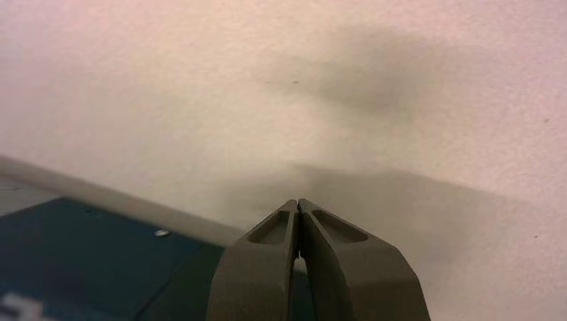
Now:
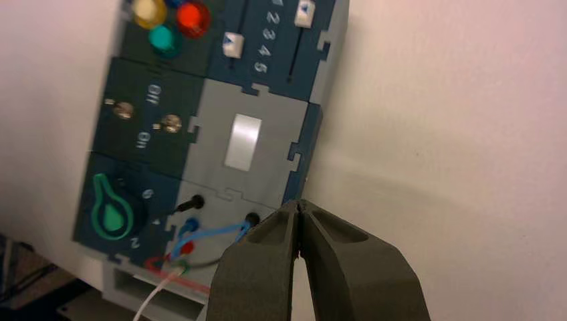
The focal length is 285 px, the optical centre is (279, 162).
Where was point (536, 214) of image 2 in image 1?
out of view
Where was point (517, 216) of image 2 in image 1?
out of view
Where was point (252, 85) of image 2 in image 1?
out of view
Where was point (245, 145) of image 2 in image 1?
out of view
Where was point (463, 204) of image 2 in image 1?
out of view
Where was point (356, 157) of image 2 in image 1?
out of view
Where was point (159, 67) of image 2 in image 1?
out of view
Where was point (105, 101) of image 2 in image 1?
out of view
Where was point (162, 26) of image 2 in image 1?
out of view
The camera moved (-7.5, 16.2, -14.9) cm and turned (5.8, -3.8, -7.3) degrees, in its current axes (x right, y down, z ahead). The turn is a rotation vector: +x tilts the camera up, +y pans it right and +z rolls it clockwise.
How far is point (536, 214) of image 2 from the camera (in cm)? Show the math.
Same point in image 1: out of view, so can't triangulate
Depth ≈ 28.2 cm
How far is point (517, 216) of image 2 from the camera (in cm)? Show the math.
Same point in image 1: out of view, so can't triangulate
Depth ≈ 28.6 cm
